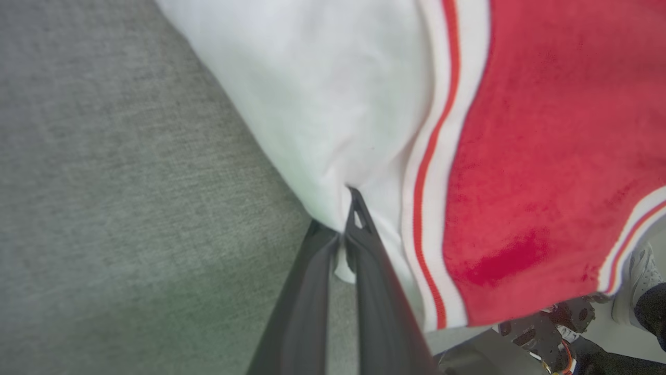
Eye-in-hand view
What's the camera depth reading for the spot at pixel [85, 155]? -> 6.5 centimetres
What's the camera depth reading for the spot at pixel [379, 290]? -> 6.2 centimetres
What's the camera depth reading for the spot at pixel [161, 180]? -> 7.1 centimetres
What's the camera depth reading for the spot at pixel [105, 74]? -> 6.3 centimetres
